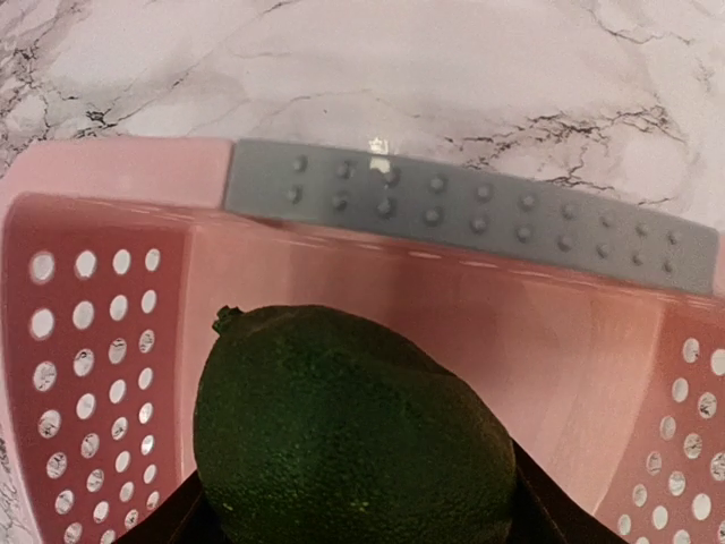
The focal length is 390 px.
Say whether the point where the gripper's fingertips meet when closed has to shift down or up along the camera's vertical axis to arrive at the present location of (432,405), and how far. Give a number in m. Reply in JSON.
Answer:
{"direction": "up", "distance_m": 0.028}

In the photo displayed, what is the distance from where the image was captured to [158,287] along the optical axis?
0.422 ft

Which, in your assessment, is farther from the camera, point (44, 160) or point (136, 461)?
point (136, 461)

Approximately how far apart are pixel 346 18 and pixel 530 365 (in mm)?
148

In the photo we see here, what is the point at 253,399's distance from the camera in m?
0.06

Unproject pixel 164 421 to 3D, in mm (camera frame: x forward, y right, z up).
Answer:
(141, -78, -63)

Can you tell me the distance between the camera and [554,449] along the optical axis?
0.422ft

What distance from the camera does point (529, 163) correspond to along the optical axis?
126 mm

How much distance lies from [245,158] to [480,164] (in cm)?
9.9

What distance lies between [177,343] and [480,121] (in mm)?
143

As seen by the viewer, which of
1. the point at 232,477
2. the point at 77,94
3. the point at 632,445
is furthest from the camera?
the point at 77,94

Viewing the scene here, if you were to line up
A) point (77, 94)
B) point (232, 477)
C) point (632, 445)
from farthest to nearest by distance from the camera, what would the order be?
1. point (77, 94)
2. point (632, 445)
3. point (232, 477)

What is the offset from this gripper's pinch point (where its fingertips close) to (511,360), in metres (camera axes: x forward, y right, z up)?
(0.036, 0.055, 0.019)

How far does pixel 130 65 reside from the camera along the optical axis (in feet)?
0.48

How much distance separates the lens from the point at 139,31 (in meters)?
0.14

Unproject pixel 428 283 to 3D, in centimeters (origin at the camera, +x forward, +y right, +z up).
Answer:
(13.2, 2.6, -0.5)

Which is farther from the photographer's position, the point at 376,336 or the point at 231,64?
the point at 231,64

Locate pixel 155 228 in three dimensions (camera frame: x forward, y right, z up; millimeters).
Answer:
(120, -67, 14)

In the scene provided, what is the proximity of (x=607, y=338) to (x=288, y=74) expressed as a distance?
15.7cm

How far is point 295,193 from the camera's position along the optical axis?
52 mm

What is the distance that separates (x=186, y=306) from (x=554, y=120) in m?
0.16

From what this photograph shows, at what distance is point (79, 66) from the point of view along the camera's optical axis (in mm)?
150

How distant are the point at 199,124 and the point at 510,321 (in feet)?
0.46

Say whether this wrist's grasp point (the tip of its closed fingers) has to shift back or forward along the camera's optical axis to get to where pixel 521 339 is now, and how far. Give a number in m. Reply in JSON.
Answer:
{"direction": "forward", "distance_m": 0.035}

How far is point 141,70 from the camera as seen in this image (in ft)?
0.47

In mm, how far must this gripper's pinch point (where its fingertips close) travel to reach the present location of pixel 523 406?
72
